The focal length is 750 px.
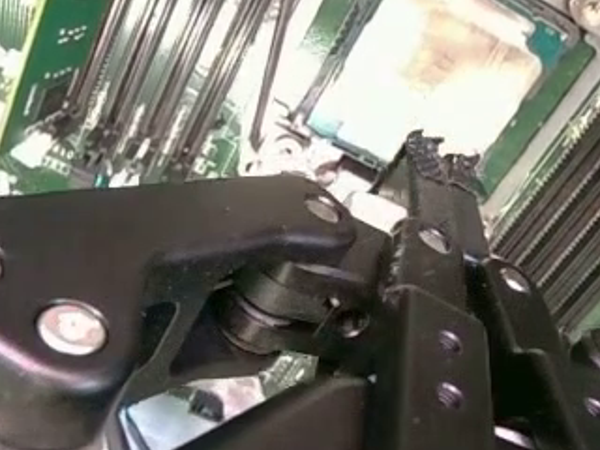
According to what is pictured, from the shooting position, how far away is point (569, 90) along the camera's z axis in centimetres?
18.5

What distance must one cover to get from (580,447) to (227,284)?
0.174ft

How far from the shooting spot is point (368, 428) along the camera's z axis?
79mm

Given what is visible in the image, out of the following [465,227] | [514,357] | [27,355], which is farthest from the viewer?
[465,227]

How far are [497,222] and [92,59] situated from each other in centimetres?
11.6

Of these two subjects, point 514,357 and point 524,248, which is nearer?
point 514,357

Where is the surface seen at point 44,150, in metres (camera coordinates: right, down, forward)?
(-0.063, -0.018, 0.190)

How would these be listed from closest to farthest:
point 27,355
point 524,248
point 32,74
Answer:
point 27,355 < point 32,74 < point 524,248

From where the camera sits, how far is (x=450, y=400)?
8.2cm

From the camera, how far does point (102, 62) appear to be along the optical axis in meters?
0.191

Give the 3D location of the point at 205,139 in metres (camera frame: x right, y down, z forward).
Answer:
(-0.025, -0.023, 0.205)

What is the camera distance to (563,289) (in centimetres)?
21.8

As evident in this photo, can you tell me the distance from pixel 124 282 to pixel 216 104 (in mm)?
123

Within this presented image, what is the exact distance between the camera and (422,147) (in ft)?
0.540

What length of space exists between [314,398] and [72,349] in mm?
26

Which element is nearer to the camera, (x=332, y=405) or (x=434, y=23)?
(x=332, y=405)

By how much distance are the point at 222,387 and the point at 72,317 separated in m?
0.188

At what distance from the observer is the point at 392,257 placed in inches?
4.46

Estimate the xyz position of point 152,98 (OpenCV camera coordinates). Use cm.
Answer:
(-3.8, -3.3, 19.7)

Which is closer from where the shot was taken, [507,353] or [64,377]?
[64,377]

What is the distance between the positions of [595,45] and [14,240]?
0.150 meters

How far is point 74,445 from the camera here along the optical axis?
0.071 metres

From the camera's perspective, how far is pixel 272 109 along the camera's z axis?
0.195 meters
